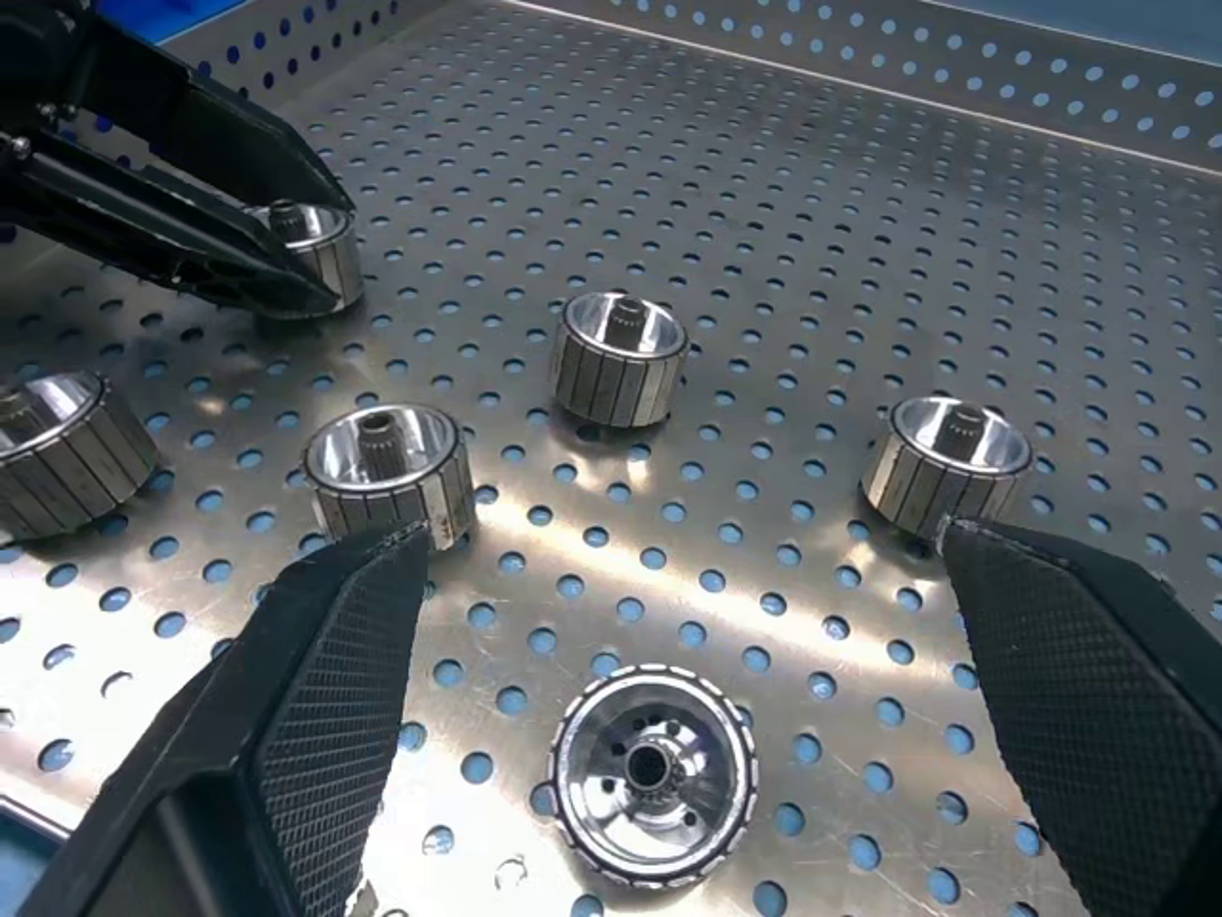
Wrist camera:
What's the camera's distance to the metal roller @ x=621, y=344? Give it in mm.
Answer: 207 mm
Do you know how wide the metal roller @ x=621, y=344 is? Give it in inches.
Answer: 1.4 in
